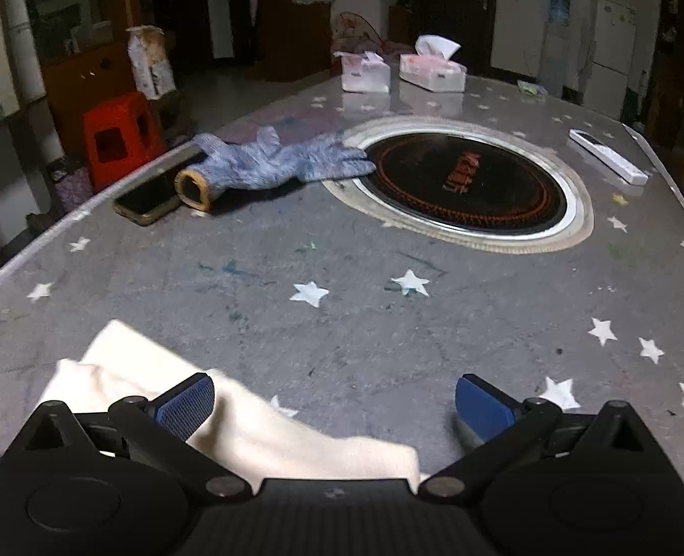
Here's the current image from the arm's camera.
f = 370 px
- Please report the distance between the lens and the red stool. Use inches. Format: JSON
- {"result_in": 61.7}
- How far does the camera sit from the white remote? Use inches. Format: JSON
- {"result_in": 16.8}
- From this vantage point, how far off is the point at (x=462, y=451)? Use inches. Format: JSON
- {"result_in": 6.4}
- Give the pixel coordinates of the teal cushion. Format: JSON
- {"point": null}
